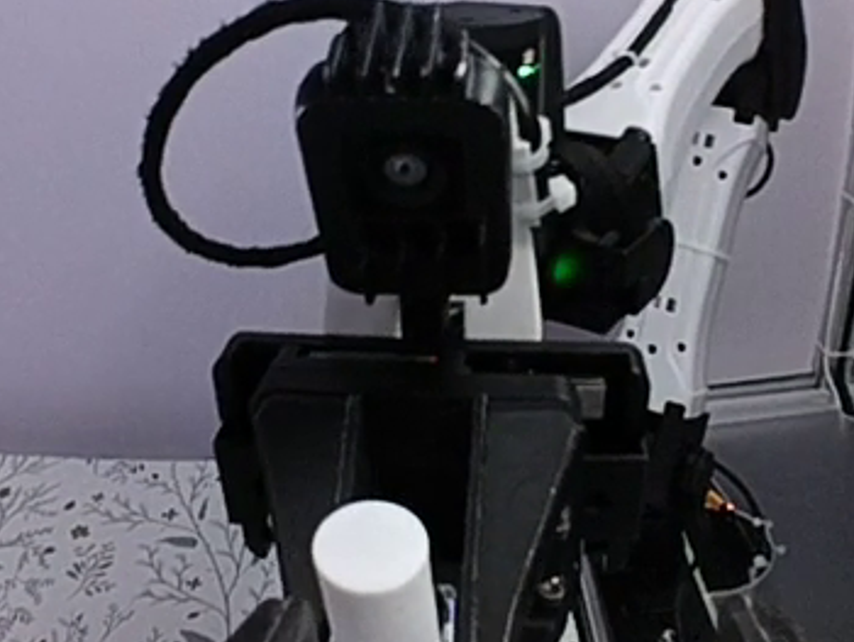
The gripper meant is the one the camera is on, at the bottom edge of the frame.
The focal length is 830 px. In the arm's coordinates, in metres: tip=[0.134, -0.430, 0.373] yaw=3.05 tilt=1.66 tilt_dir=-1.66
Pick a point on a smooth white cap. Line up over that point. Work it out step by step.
Smooth white cap: at (372, 545)
Spot straight below the gripper: below the image
Gap right in the image ≈ -0.019 m
Gap up in the image ≈ 0.011 m
Image right, in the arm's axes = (cos(yaw), sin(yaw)) = (cos(3.05), sin(3.05)) = (-0.996, 0.091)
Image up, in the arm's axes = (-sin(yaw), cos(yaw)) = (-0.091, -0.996)
Move = gap right × image right + gap up × image up = -0.019 × (-0.996, 0.091) + 0.011 × (-0.091, -0.996) = (0.018, -0.013) m
New position = tip + move = (0.134, -0.430) + (0.018, -0.013) = (0.152, -0.443) m
Distance to move = √(0.018² + (-0.013)²) = 0.022 m
Lined up before the move (within 0.02 m)? 0.022 ≥ 0.02, so no
